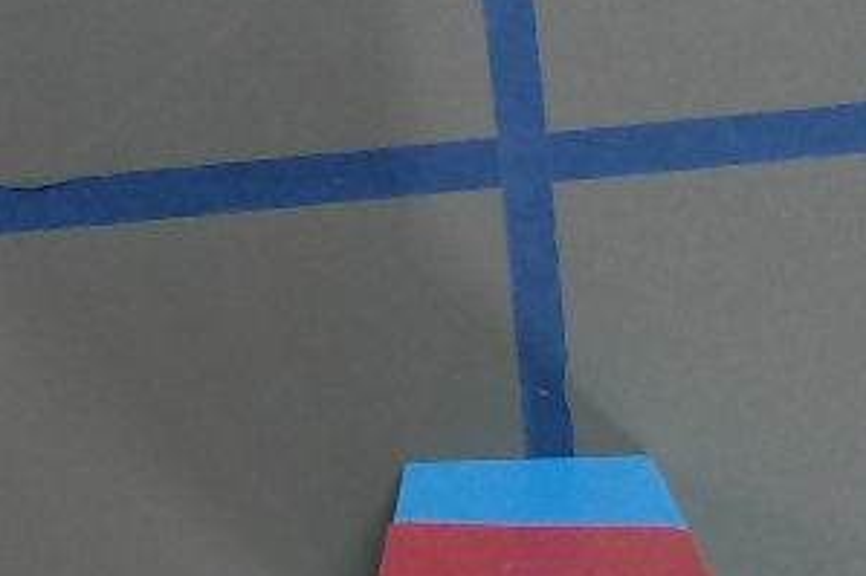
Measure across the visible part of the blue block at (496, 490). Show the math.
Actual size ≈ 5.0 cm
Endpoints: (401, 490), (667, 490)
Size in pixels = 667 - 401 = 266 px
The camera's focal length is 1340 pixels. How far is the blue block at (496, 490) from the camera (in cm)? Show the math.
Depth = focal length * actual size / size in pixels = 1340 * 5.0 / 266 = 25.2 cm
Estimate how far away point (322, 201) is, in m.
0.27
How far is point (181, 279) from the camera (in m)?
0.27
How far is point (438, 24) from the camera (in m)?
0.27
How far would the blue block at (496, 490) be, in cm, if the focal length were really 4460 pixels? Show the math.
Depth = focal length * actual size / size in pixels = 4460 * 5.0 / 266 = 83.8 cm
